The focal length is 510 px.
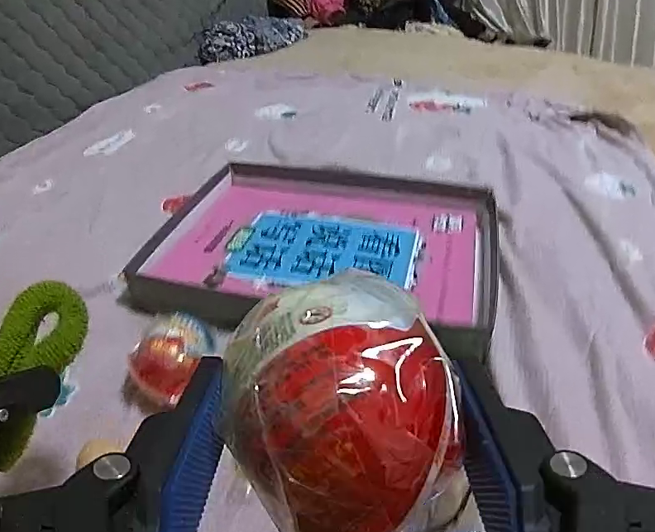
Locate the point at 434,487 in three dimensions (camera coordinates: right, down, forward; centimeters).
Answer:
(2.0, 4.2, 8.7)

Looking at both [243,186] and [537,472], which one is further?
[243,186]

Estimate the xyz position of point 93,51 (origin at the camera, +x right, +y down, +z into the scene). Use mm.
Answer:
(-508, -451, 938)

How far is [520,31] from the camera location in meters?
2.30

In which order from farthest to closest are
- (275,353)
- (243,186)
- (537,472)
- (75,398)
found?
(243,186)
(75,398)
(275,353)
(537,472)

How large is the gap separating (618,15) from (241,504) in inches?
111.85

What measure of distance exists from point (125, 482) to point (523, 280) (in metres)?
0.41

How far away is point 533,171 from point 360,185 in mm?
233

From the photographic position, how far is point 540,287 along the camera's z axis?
1.362 ft

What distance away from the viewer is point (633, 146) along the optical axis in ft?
2.18

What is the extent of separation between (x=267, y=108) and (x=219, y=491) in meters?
0.67

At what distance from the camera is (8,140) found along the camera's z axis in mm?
762

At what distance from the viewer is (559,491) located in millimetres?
67

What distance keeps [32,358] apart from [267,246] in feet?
1.02

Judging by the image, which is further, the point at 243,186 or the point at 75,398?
the point at 243,186

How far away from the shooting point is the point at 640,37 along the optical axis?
2152 millimetres

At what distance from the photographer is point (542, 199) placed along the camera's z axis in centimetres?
54.3

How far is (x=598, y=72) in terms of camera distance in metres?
1.22

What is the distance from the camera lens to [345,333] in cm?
9.3

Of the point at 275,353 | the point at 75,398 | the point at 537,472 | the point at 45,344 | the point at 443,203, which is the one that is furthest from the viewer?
the point at 443,203

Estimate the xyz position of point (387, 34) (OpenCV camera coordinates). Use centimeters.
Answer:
(19.8, -77.0, 156.3)

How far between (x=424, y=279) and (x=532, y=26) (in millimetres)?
2457

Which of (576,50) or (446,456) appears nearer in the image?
(446,456)
